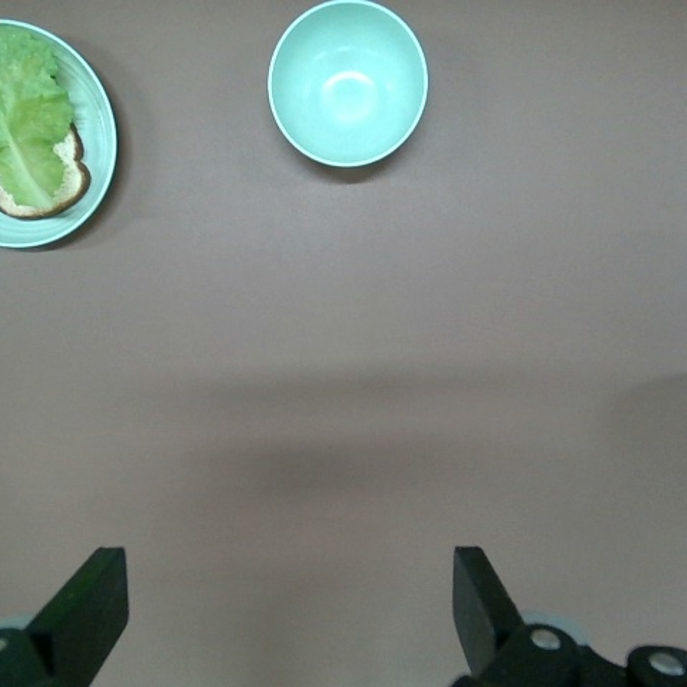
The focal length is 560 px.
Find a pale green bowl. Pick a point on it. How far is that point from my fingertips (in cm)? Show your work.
Where the fingertips would meet: pixel (291, 559), depth ≈ 16.4 cm
Pale green bowl: pixel (348, 65), depth ≈ 49.9 cm
Ahead = object depth - fingertip depth = 49.9 - 16.4 = 33.5 cm
Right of the fingertips ≈ 3.0 cm
Down from the fingertips ≈ -32.0 cm
Total distance = sqrt(ahead^2 + right^2 + down^2) = sqrt(33.5^2 + 3.0^2 + (-32.0)^2) = 46.4 cm
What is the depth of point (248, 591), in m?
0.599
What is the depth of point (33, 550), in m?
0.595
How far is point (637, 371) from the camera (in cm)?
55.3
